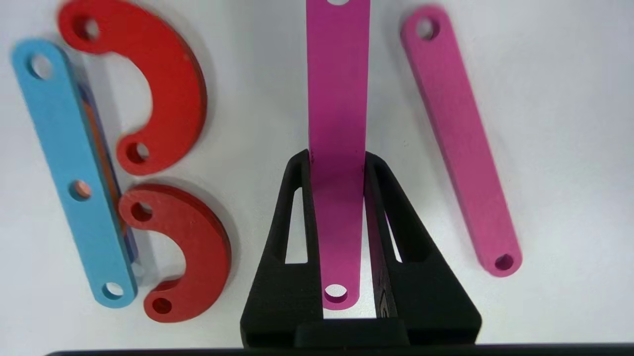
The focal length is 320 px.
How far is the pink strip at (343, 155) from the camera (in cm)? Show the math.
Real size: about 2.0 cm
Endpoints: (309, 155), (364, 155)
Apparent size = 364 - 309 = 55 px
Depth = focal length * real size / apparent size = 320 * 2.0 / 55 = 11.6 cm
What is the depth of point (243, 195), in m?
0.149
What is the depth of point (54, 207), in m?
0.152
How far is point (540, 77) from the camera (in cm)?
13.4
